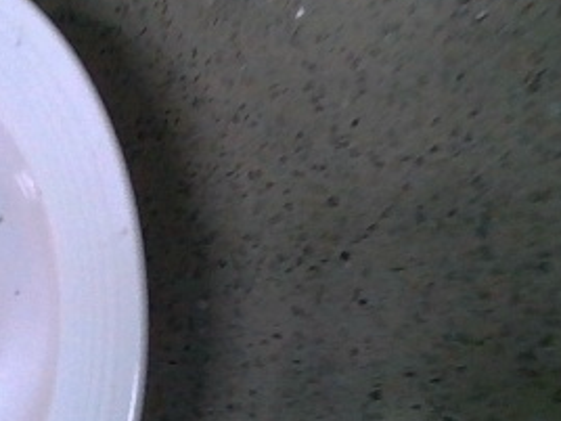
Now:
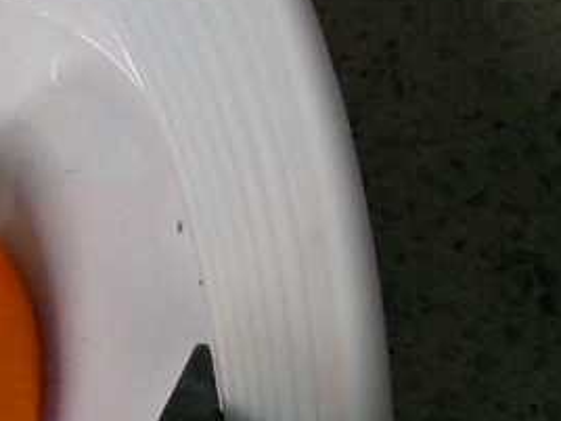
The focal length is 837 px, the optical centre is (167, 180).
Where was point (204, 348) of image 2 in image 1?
on the gripper
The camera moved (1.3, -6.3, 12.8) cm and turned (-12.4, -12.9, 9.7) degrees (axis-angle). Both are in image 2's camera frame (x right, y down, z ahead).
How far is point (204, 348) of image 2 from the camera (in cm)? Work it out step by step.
Match in image 1: it moves with the camera, so can't triangulate
Depth by eye ≈ 10.0 cm
